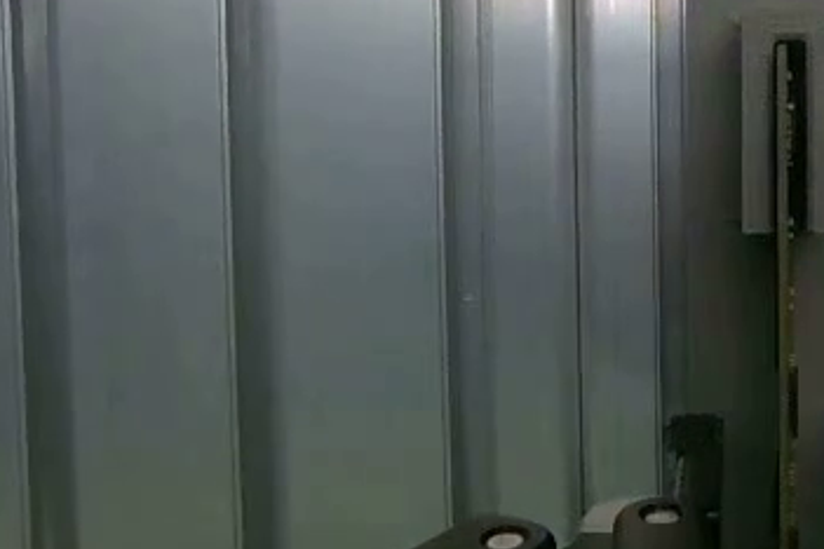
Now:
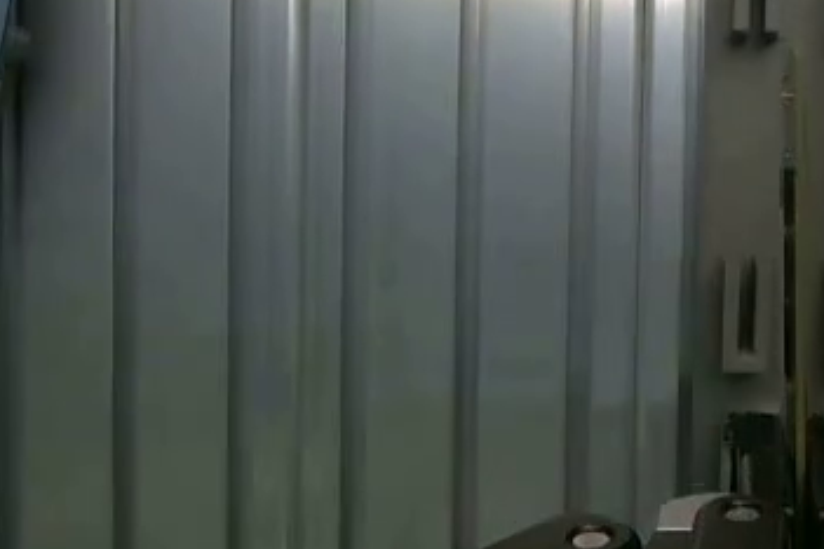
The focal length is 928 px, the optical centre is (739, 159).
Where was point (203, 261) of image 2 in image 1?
out of view
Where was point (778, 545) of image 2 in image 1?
on the gripper
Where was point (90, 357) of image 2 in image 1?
out of view
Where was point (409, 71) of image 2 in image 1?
[147, 301]
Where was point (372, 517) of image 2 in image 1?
out of view
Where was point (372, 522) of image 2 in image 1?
out of view
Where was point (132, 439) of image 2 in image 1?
out of view
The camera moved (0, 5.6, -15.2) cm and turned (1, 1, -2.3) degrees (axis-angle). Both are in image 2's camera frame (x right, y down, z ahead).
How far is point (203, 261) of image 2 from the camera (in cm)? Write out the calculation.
In image 1: out of view, so can't triangulate
Estimated depth ≈ 31.9 cm
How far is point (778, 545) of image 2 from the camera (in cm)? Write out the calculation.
In image 1: it moves with the camera, so can't triangulate
Estimated depth ≈ 10.0 cm
